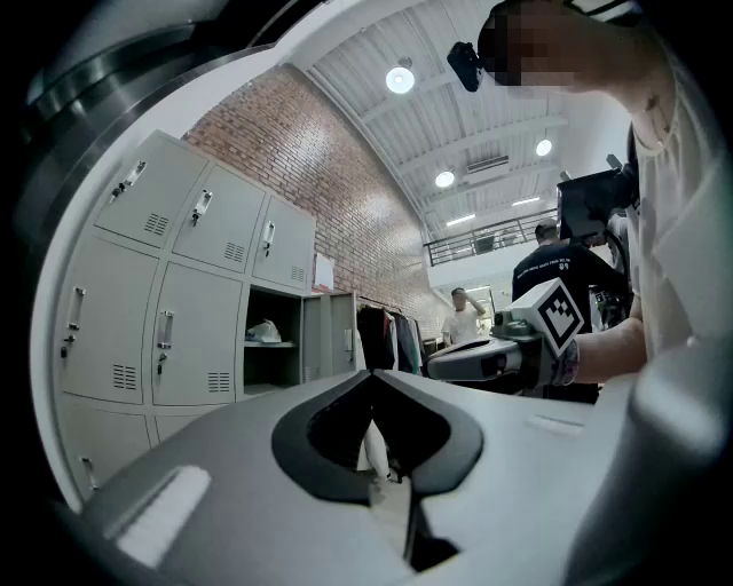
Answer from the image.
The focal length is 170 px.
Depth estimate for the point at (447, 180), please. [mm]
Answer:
3934 millimeters
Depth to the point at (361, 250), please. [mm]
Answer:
2146 millimeters
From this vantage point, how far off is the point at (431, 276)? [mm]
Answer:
4944 millimeters
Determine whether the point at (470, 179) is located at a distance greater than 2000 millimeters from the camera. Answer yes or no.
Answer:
Yes
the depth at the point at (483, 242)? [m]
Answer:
4.571 meters
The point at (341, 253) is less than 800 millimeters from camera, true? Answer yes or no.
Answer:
No
